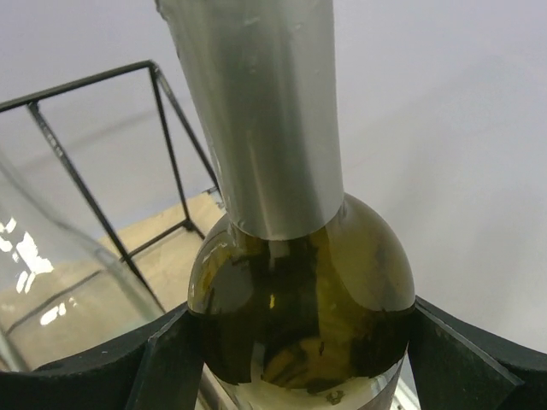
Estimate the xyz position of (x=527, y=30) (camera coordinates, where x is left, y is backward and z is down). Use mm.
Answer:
(-114, -154, -78)

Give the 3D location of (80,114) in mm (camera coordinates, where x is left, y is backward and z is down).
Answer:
(168, -343, -80)

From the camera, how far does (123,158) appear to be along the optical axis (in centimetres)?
39.6

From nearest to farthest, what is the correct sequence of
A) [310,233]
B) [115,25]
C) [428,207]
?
[310,233] → [428,207] → [115,25]

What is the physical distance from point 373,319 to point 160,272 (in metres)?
0.337

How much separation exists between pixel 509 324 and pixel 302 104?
0.236 metres

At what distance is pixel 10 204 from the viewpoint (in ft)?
1.183

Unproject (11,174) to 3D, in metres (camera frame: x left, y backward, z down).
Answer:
(0.227, -0.347, -0.026)

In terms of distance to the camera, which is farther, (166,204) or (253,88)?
(166,204)

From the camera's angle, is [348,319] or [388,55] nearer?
[348,319]

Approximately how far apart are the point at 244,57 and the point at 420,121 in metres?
0.193

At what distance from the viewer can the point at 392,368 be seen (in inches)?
4.28

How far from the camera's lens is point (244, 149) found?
7.8cm

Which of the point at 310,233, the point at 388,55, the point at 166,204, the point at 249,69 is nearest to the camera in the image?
the point at 249,69

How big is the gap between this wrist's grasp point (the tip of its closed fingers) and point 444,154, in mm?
140

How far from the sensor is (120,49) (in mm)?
326

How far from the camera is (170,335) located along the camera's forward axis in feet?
0.332

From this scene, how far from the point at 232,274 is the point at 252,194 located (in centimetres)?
2.9

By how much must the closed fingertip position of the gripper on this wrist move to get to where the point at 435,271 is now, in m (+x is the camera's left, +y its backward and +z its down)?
(-0.110, -0.125, 0.013)

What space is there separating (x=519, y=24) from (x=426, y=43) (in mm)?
52

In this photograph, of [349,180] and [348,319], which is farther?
[349,180]

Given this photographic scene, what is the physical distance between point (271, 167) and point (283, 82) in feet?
0.061

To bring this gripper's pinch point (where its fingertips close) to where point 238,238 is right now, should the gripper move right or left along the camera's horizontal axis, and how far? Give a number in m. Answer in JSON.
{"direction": "left", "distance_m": 0.022}

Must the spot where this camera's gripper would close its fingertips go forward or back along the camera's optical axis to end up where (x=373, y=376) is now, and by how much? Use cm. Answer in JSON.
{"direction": "back", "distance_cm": 3.9}

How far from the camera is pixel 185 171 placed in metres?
0.450

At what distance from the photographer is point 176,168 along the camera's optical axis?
411 millimetres

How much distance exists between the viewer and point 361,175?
30.4 centimetres
